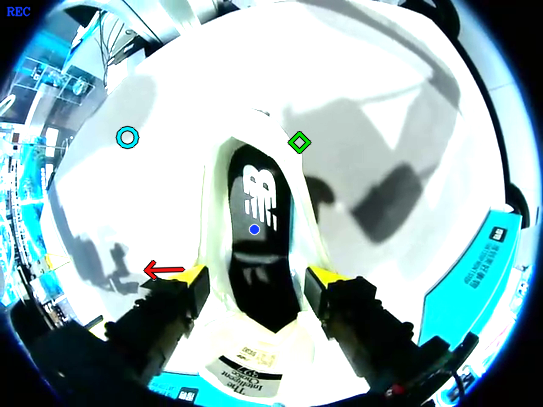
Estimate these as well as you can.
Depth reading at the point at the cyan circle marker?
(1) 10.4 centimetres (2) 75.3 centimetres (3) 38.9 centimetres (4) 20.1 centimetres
4
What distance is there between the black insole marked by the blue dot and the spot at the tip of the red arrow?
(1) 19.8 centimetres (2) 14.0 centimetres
1
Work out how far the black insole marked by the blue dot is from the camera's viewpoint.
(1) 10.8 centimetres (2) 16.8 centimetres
2
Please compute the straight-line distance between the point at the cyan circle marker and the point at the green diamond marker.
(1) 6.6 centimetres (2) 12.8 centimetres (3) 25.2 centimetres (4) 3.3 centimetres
3
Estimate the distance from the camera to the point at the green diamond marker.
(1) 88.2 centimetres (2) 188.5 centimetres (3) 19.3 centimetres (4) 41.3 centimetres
3
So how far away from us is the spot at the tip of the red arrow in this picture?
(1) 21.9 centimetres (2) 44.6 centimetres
1
